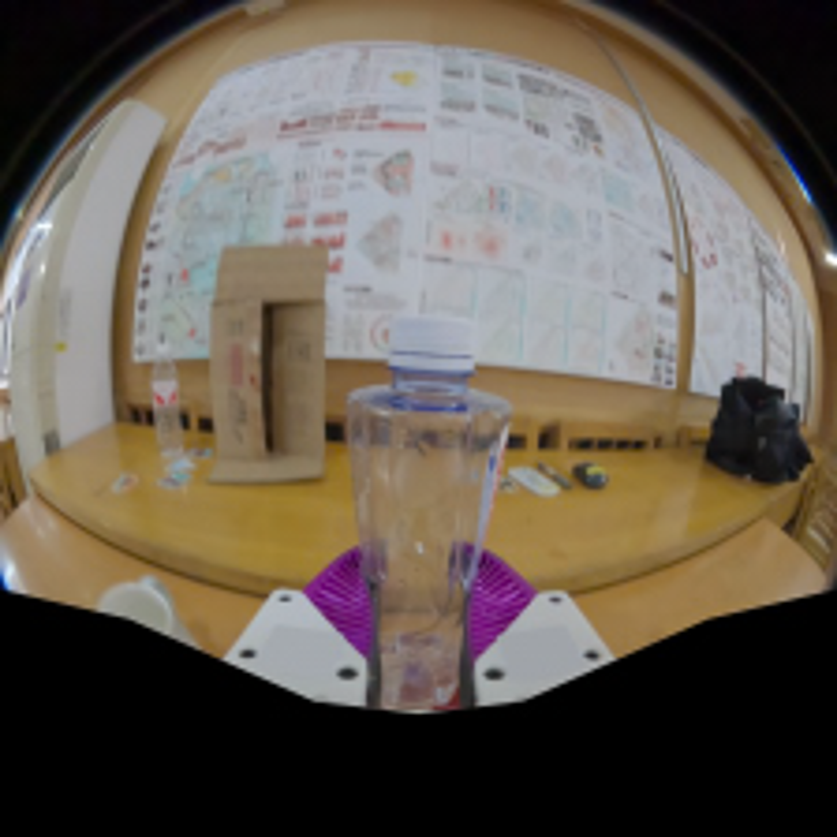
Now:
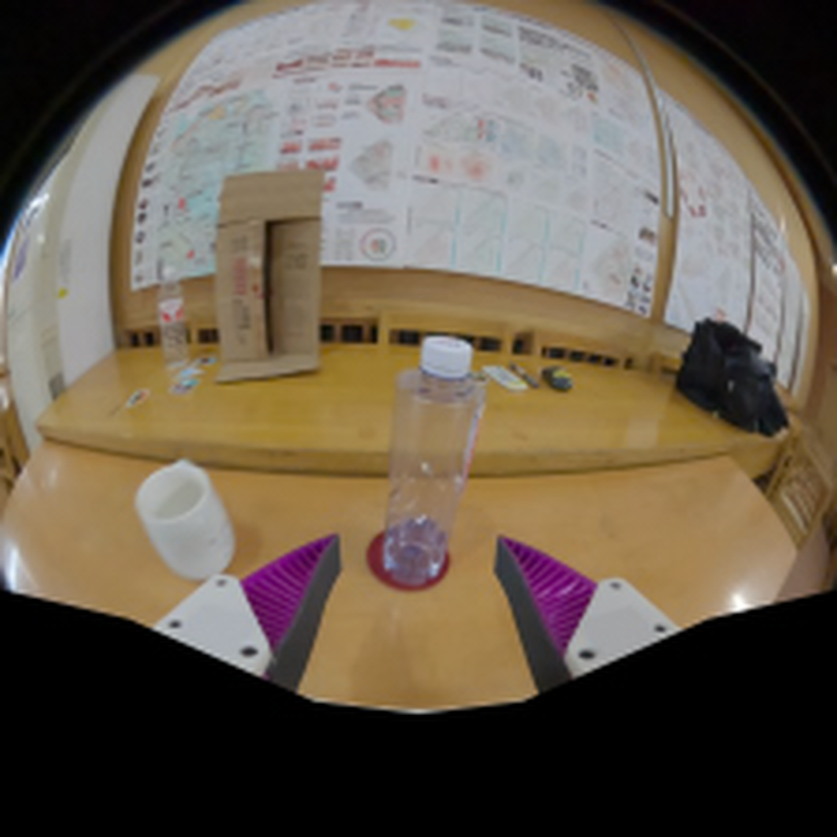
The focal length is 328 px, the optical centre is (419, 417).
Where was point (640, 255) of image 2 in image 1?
[662, 323]
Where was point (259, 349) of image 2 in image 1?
[257, 448]
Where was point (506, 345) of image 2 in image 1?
[531, 441]
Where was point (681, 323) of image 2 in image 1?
[705, 387]
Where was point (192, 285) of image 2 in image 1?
[189, 368]
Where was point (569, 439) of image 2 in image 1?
[613, 547]
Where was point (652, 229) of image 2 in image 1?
[670, 292]
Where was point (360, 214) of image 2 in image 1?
[369, 300]
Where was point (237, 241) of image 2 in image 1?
[233, 323]
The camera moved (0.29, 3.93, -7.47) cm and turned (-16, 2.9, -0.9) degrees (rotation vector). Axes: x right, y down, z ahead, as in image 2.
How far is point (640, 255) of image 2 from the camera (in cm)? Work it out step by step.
In image 1: (662, 323)
Lens distortion: too large to triangulate
Estimated depth ≈ 75.7 cm
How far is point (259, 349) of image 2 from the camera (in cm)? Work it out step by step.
In image 1: (257, 448)
Lens distortion: too large to triangulate
Estimated depth ≈ 60.1 cm
